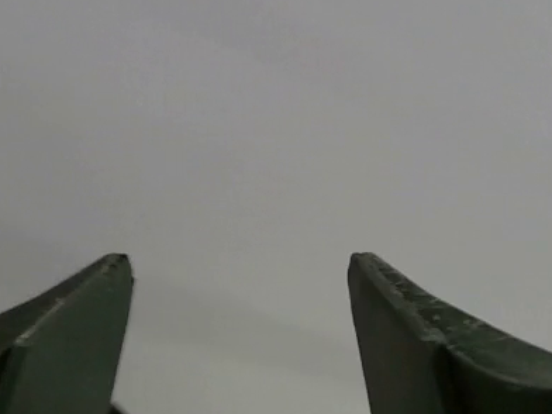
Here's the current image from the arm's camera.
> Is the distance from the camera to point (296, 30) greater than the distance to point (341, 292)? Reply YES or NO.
NO
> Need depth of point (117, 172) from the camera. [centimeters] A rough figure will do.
55
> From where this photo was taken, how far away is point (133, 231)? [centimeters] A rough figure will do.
58
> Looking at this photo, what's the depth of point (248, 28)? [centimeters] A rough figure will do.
51
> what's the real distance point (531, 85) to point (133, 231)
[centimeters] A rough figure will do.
45
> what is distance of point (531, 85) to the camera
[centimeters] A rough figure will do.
58
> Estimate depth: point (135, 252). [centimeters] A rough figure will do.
59
